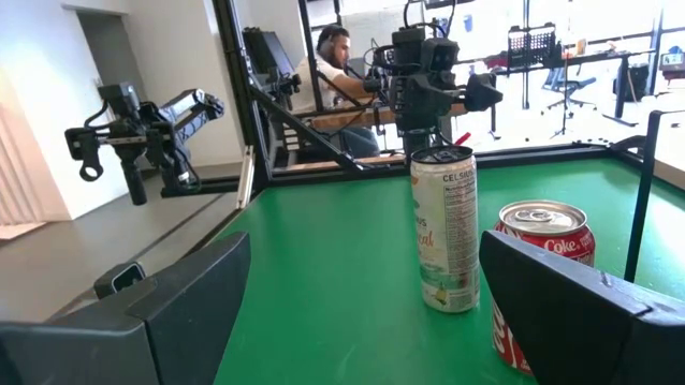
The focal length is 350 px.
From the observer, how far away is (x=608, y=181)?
0.58 meters

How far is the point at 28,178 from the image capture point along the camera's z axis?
319.7 cm

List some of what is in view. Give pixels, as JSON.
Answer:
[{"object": "seated person", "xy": [345, 78]}]

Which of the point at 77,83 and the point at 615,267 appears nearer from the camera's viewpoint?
the point at 615,267

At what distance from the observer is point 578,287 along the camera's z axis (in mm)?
70

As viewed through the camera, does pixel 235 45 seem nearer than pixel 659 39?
Yes

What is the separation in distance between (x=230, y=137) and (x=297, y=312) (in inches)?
162.45

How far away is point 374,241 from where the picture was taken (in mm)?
515

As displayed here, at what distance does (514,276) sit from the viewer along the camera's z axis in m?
0.09

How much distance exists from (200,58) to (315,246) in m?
4.17

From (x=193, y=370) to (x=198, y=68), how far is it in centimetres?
455.4

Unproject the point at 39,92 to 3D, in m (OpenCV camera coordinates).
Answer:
(-2.783, -0.916, 3.158)

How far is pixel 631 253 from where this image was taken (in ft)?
0.92

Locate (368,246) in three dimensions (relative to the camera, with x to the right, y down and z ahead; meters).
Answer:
(0.038, 0.077, 0.503)

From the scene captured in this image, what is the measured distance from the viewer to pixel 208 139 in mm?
4238

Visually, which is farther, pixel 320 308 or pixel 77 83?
pixel 77 83

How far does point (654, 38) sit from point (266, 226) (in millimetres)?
4316

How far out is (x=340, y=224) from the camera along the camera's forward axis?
590 millimetres
